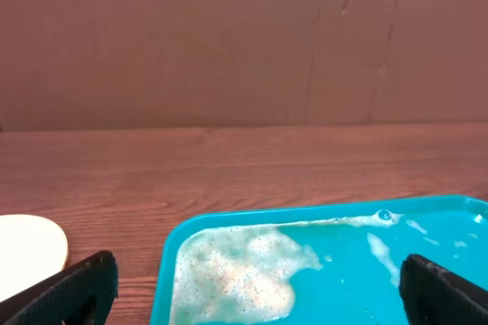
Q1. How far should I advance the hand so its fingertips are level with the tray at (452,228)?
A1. around 0.213 m

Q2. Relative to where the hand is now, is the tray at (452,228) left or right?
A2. right

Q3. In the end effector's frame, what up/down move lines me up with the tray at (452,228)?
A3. down: 0.156 m

